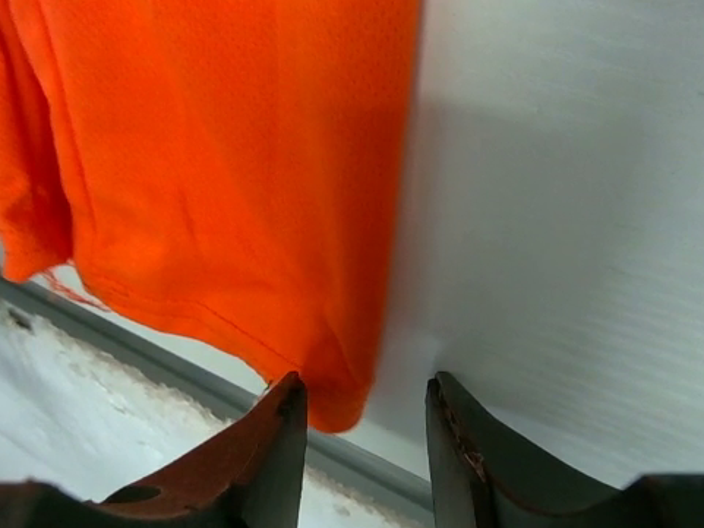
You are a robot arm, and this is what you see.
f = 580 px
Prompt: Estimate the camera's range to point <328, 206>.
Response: That's 12.0 cm.

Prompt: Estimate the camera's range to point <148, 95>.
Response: That's 13.5 cm.

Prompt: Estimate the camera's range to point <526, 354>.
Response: That's 12.5 cm.

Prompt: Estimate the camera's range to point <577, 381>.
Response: That's 12.2 cm.

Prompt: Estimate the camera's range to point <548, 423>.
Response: That's 13.3 cm.

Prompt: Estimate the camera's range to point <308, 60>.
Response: That's 10.5 cm.

